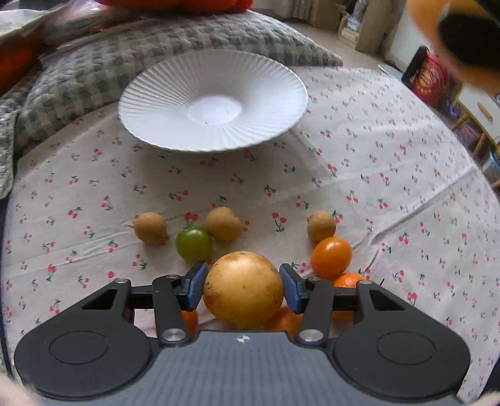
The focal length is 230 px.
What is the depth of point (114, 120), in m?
0.25
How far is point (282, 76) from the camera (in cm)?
25.4
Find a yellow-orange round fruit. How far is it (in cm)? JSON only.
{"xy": [332, 255], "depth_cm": 16.1}
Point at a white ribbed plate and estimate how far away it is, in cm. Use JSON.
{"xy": [217, 99], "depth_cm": 27.0}
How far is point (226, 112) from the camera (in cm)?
25.7
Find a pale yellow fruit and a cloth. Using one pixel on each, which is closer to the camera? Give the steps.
Pale yellow fruit: at (243, 286), depth ~ 12.2 cm
Cloth: at (368, 155), depth ~ 25.5 cm
Compare the depths: 12.2 < 25.5
Closer: pale yellow fruit
